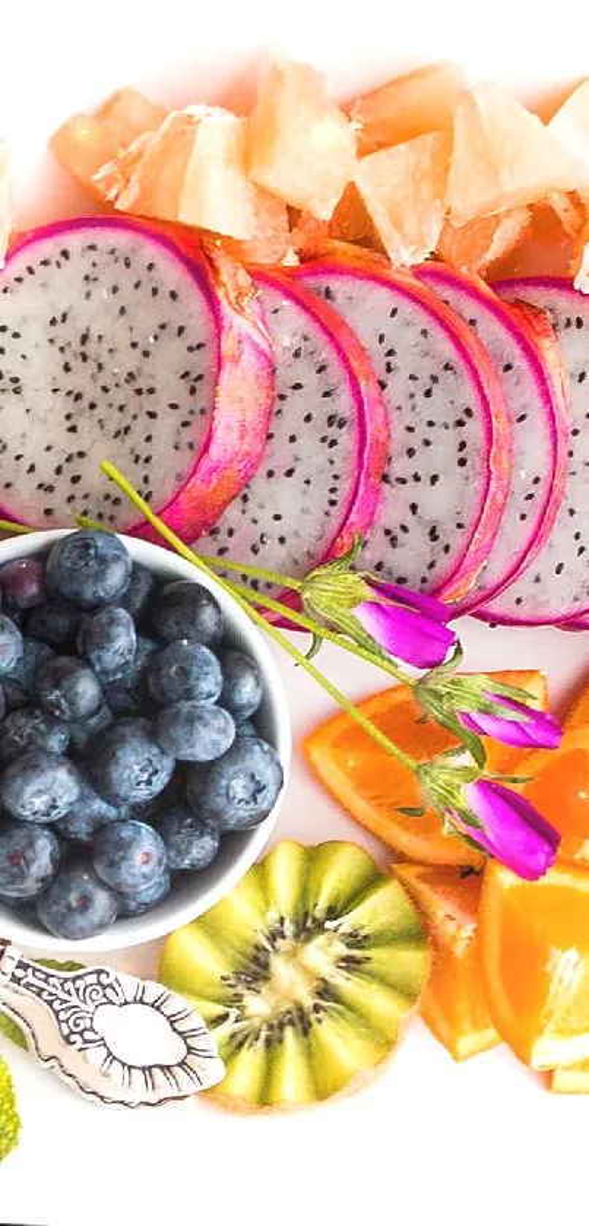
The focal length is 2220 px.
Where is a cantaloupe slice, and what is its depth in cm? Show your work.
Position in the image: (300, 141)
Endpoints: (279, 65), (319, 218)
Size in pixels = sqrt((319 - 279)^2 + (218 - 65)^2) = 158 px
True size: about 3.0 cm
Depth = focal length * true size / size in pixels = 2220 * 3.0 / 158 = 42.2 cm
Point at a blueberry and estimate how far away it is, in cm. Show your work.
Position in the image: (237, 786)
Endpoints: (199, 816), (276, 754)
Size in pixels = sqrt((276 - 199)^2 + (816 - 754)^2) = 99 px
True size: about 1.8 cm
Depth = focal length * true size / size in pixels = 2220 * 1.8 / 99 = 40.4 cm
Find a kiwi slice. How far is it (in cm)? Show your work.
Position in the image: (303, 973)
Endpoints: (227, 1102), (370, 857)
Size in pixels = sqrt((370 - 227)^2 + (1102 - 857)^2) = 284 px
True size: about 5.9 cm
Depth = focal length * true size / size in pixels = 2220 * 5.9 / 284 = 46.1 cm
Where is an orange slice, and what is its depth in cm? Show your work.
Position in the image: (389, 778)
Endpoints: (336, 798), (544, 702)
Size in pixels = sqrt((544 - 336)^2 + (798 - 702)^2) = 229 px
True size: about 4.8 cm
Depth = focal length * true size / size in pixels = 2220 * 4.8 / 229 = 46.5 cm
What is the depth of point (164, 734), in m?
0.392
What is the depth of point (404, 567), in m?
0.444
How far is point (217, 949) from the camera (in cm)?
46.0
